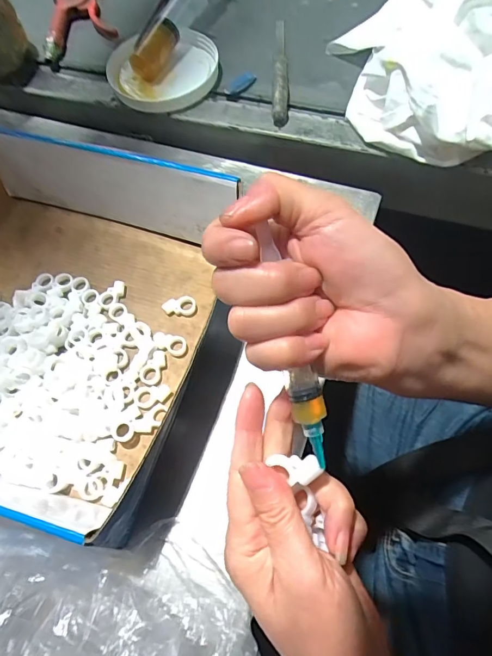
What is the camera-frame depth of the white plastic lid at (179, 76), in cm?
48.6
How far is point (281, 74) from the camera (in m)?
0.469
